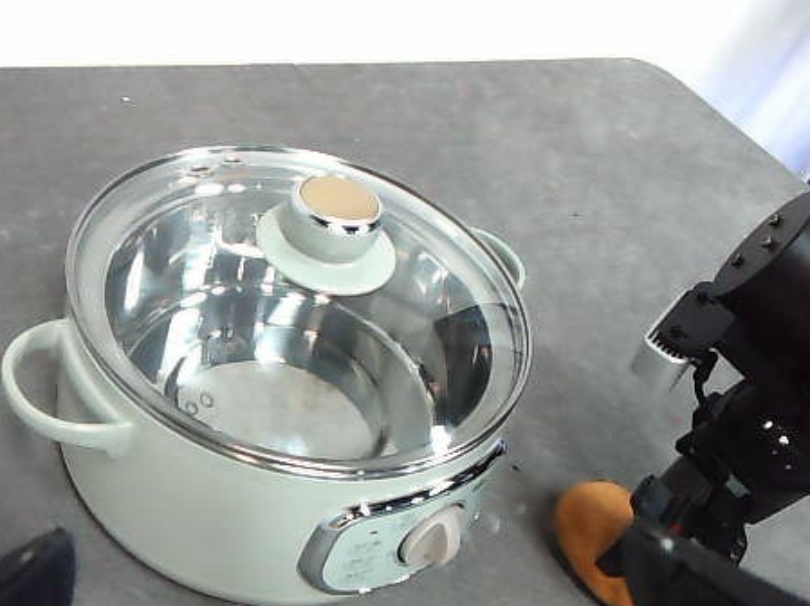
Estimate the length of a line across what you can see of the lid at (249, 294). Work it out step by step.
Actual span ~ 23.4 cm
Edge pixels: (76, 229), (517, 394)
Span in the image = sqrt((517 - 76)**2 + (394 - 229)**2) = 471 px
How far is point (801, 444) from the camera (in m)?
0.382
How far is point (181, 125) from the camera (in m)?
0.738
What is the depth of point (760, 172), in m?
0.967
